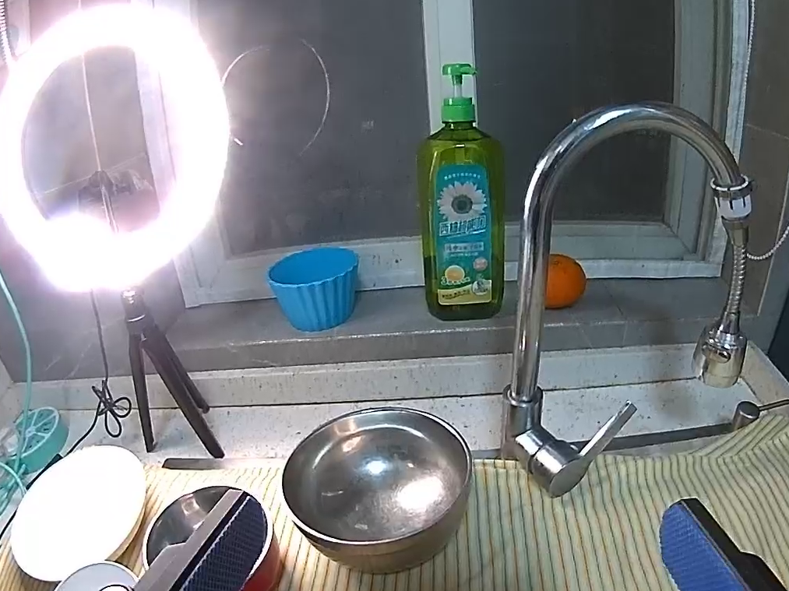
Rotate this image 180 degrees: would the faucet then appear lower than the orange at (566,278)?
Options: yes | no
no
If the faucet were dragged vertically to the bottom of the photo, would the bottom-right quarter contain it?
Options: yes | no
yes
